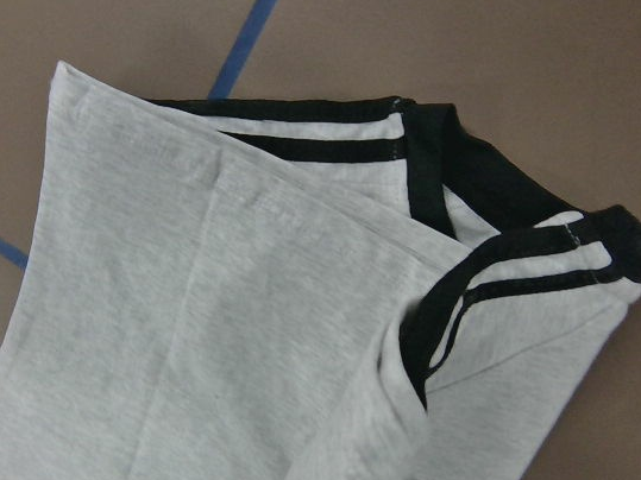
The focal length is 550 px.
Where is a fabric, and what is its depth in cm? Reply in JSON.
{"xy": [275, 329], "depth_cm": 29.1}
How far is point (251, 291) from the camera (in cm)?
29.1
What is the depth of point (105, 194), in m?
0.31
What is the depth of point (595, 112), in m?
0.25
